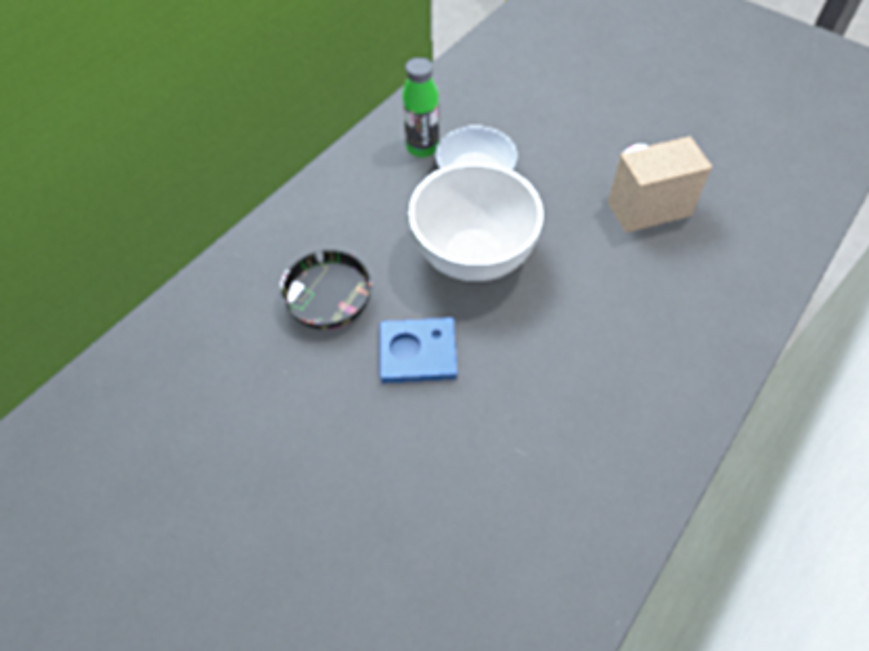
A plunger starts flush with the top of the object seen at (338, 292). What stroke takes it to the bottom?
0.02 m

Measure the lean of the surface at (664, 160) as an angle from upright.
90°

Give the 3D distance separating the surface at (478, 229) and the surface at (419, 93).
0.18 m

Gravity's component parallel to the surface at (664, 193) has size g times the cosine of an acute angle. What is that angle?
0°

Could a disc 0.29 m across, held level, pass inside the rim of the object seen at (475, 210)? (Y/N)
N

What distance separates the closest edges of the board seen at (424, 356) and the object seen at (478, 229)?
0.04 m

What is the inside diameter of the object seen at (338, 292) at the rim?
0.10 m

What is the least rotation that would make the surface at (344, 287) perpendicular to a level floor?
90°

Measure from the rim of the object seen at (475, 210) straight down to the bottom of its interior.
0.07 m

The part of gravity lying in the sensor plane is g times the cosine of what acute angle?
59°

